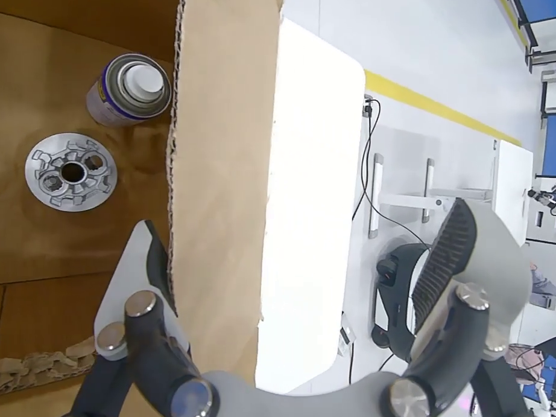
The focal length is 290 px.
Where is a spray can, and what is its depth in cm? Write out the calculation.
Pixel: (133, 91)
Edges: (114, 58), (138, 122)
Size in pixels = sqrt((138 - 114)^2 + (122 - 58)^2) = 68 px
Actual size: about 5.2 cm
Distance = focal length * actual size / size in pixels = 290 * 5.2 / 68 = 22.2 cm
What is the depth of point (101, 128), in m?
0.28
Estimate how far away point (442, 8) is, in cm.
206.6
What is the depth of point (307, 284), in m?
0.51
